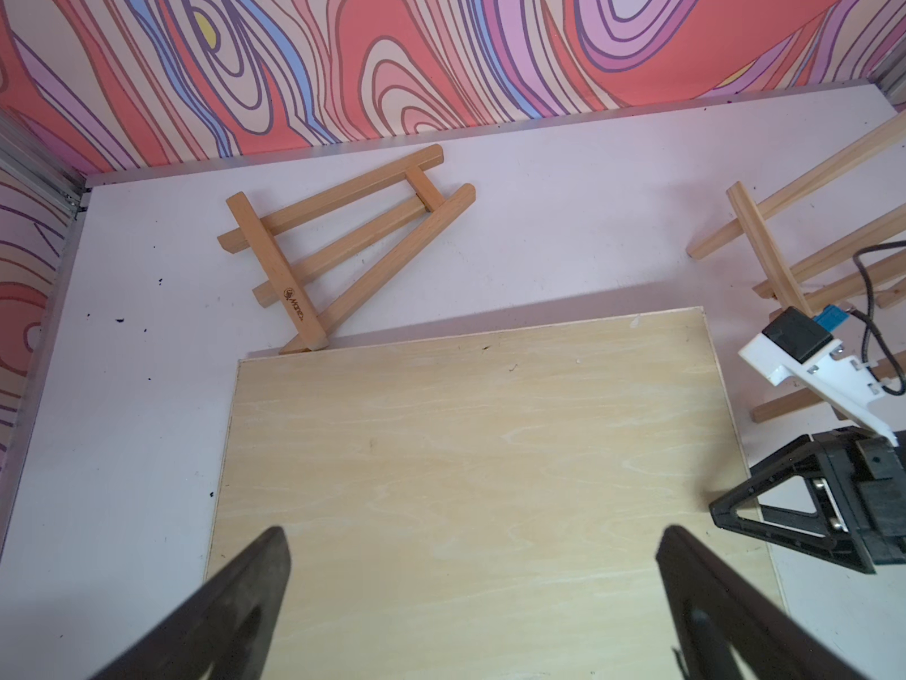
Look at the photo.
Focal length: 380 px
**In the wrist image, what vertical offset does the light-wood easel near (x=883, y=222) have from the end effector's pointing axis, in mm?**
up by 26

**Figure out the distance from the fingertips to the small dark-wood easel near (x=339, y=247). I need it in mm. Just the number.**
402

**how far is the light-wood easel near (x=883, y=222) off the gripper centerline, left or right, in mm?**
right by 326

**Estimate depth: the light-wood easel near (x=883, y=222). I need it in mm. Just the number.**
300

